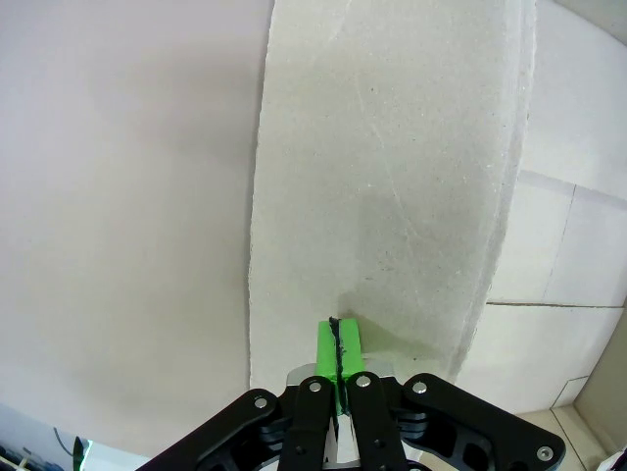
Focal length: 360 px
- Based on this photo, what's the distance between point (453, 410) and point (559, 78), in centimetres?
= 21.8
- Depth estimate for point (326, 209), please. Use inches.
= 6.1
